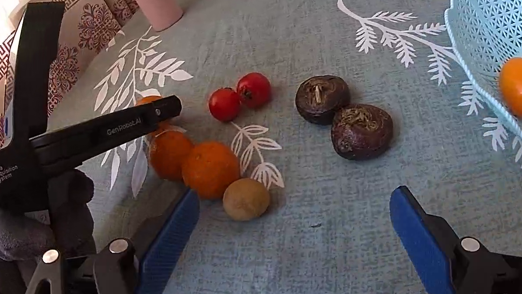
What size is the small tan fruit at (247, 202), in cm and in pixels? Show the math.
Physical span ≈ 2.6 cm
Edge pixels: (231, 183), (260, 216)
Apparent span = √((260 - 231)² + (216 - 183)²) = 44 px
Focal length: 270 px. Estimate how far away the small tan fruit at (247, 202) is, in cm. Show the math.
Depth = focal length · physical span / apparent span = 270 · 2.6 / 44 = 16.0 cm
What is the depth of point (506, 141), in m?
0.137
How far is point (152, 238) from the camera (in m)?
0.073
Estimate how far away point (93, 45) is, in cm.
50.5
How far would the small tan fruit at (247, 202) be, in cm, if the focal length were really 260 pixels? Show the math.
Depth = focal length · physical span / apparent span = 260 · 2.6 / 44 = 15.4 cm
